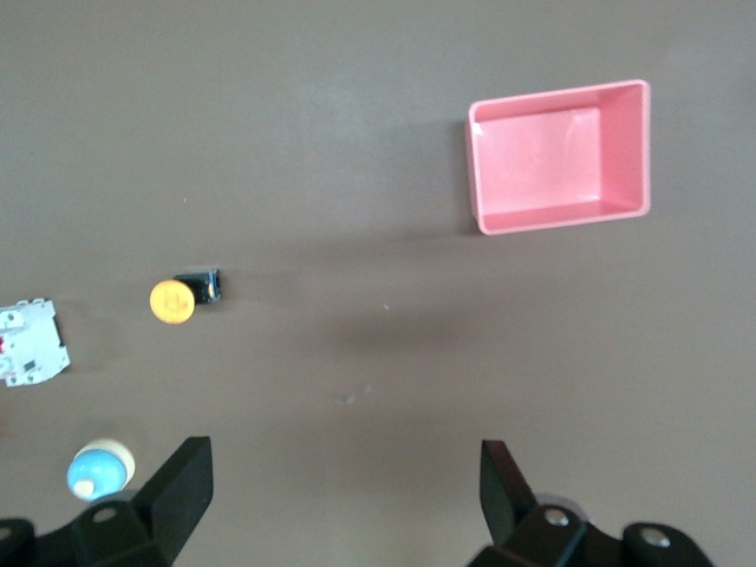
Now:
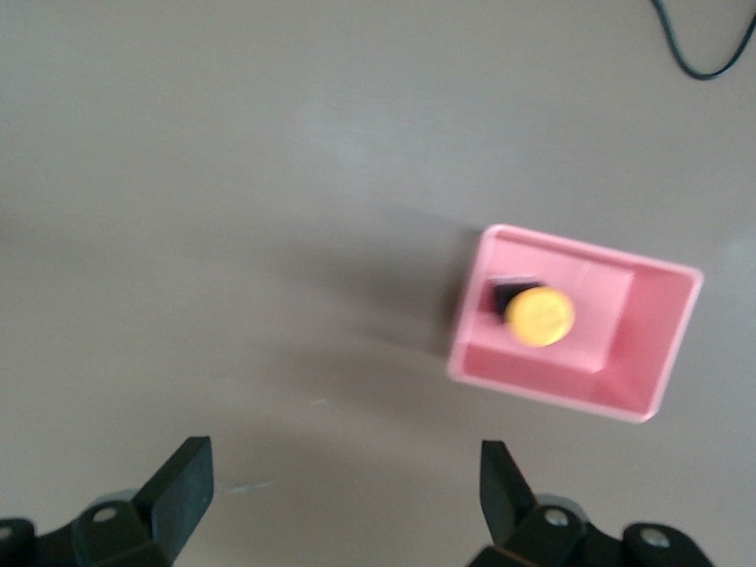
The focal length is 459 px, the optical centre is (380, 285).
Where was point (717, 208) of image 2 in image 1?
[648, 27]
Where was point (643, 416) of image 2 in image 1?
[640, 209]
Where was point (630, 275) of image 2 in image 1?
[596, 110]
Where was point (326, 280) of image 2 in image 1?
[359, 207]
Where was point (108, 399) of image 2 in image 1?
[226, 367]
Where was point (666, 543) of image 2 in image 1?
on the gripper
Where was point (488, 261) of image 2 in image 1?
[479, 138]
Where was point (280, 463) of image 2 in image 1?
[376, 366]
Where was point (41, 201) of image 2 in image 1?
[119, 231]
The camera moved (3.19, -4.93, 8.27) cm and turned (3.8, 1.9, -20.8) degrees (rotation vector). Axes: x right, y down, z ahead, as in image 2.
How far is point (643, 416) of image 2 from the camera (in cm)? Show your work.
Same point in image 1: (640, 209)
Lens distortion: small
With the camera's turn undone = (640, 209) rotated by (-3.8, -1.9, 20.8) degrees = (624, 333)
Shift in y = 333 - 416 = -83 px
Pixels from centre = 333 - 285 = 48 px
Depth = (focal length × move down - pixels from centre × move ahead) / shift = (459 × (-4.93) - 48 × 8.27) / (-83) = (-2262.87 - 396.96) / (-83) = -2659.83 / (-83) = 32.0 cm
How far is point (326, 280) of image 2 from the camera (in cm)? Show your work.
Same point in image 1: (359, 207)
Lens distortion: small
With the camera's turn undone = (359, 207) rotated by (-3.8, -1.9, 20.8) degrees = (368, 232)
Shift in y = 232 - 280 = -48 px
Pixels from centre = 232 - 285 = -53 px
Depth = (focal length × move down - pixels from centre × move ahead) / shift = (459 × (-4.93) - (-53) × 8.27) / (-48) = (-2262.87 - (-438.31)) / (-48) = -1824.56 / (-48) = 38.0 cm
